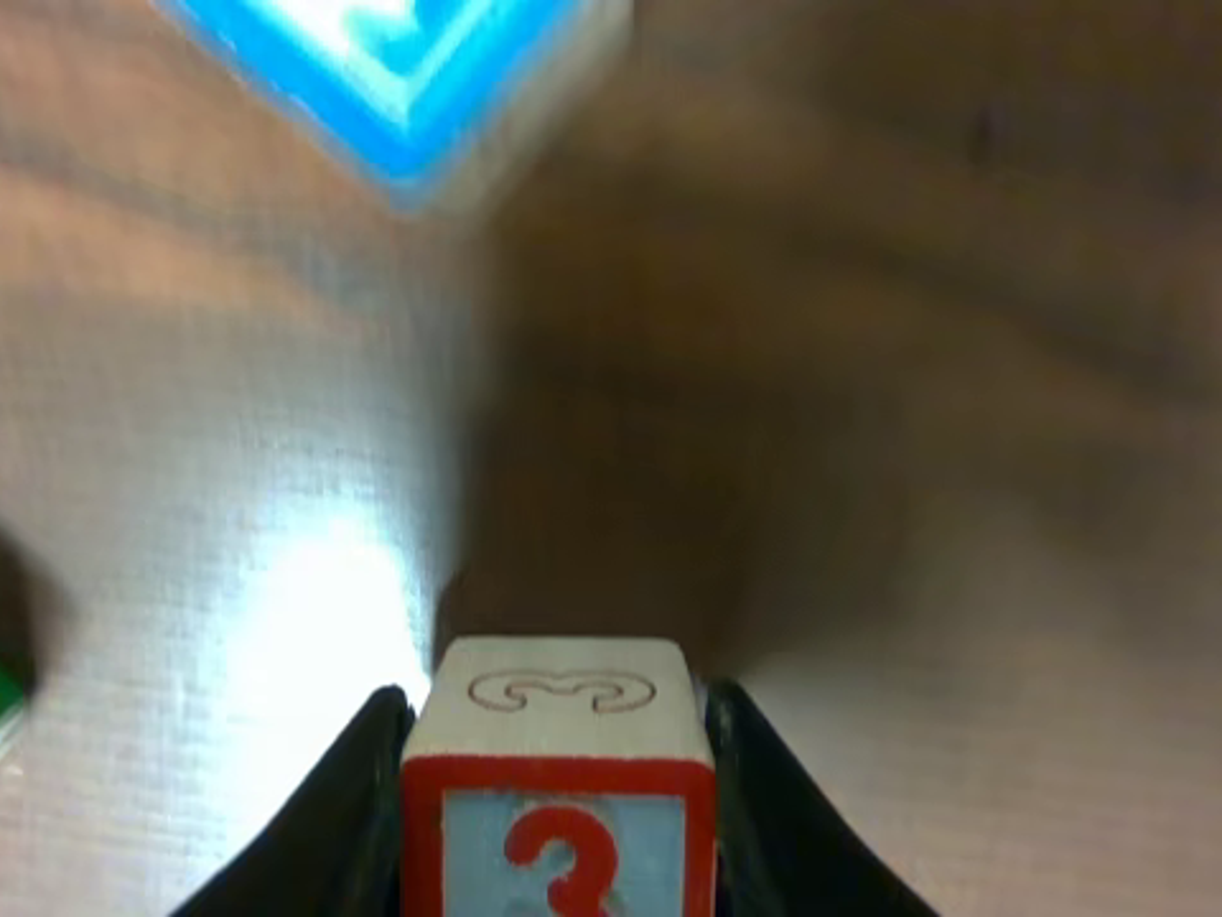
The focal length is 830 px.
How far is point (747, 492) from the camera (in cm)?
9.8
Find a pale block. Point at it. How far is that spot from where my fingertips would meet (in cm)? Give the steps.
Where the fingertips would meet: at (542, 758), depth: about 9.5 cm
Pale block: at (556, 767), depth: about 7.2 cm
Ahead = object depth - fingertip depth = 7.2 - 9.5 = -2.3 cm
Right of the fingertips: about 0.1 cm
Down from the fingertips: about -0.8 cm
Straight-line distance = sqrt(ahead^2 + right^2 + down^2) = sqrt((-2.3)^2 + 0.1^2 + (-0.8)^2) = 2.4 cm
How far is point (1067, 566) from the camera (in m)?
0.097
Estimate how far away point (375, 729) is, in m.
0.080
